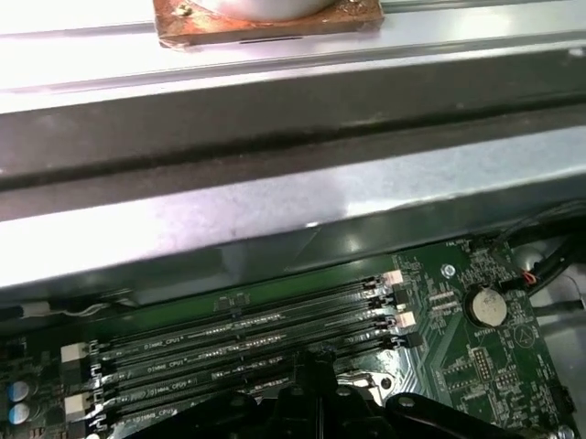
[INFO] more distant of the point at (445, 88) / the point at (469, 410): the point at (469, 410)
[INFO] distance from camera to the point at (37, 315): 13 cm
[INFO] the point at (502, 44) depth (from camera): 28 cm
